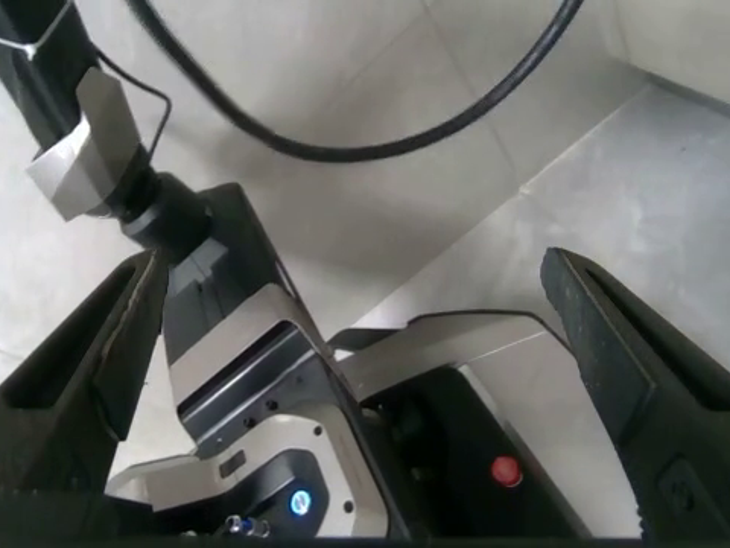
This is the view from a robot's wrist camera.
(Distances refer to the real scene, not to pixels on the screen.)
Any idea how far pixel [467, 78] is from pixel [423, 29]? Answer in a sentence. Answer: As the crow flies, pixel [467, 78] to pixel [423, 29] is 10.6 cm.
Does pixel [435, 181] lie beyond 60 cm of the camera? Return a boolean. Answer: true
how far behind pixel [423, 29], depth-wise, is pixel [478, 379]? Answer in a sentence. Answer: From the camera, pixel [478, 379] is more distant than pixel [423, 29] by 10.6 cm.
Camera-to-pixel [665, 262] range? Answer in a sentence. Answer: The camera sees pixel [665, 262] at a depth of 69.4 cm.
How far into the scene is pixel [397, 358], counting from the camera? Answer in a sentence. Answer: Looking through the camera, pixel [397, 358] is about 83.0 cm away.
